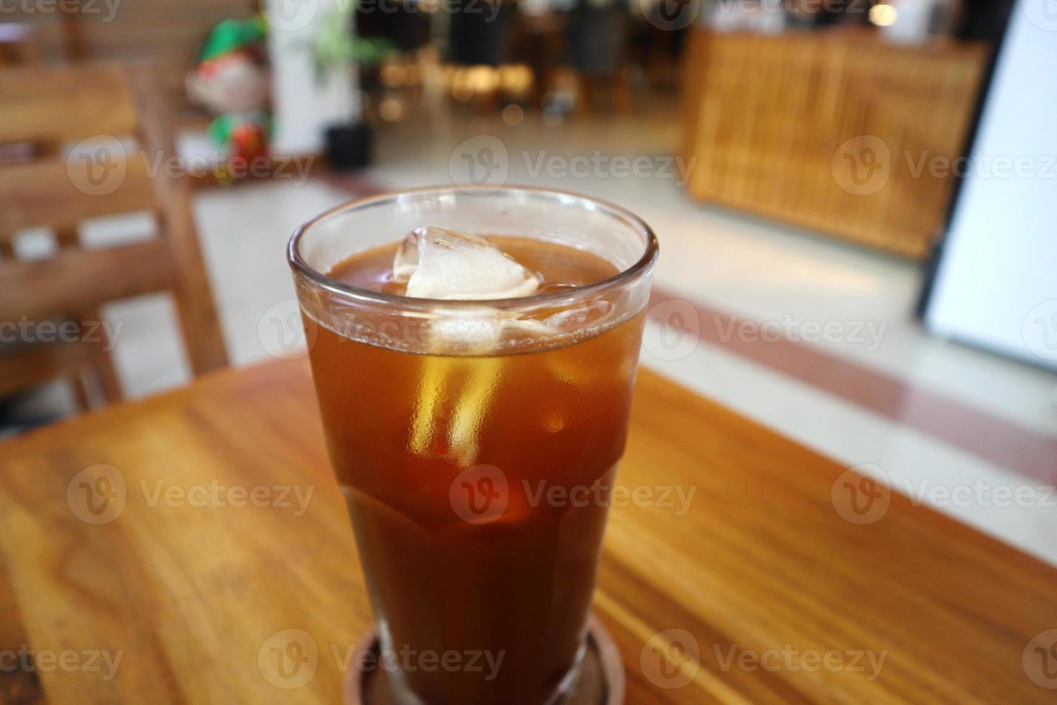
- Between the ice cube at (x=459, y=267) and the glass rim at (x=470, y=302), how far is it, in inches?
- About 1.0 in.
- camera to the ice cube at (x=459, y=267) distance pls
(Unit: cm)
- About 23.3 cm.
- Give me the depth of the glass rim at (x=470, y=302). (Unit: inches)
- About 8.3 in.
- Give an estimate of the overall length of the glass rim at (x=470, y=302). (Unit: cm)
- About 8.5 cm.
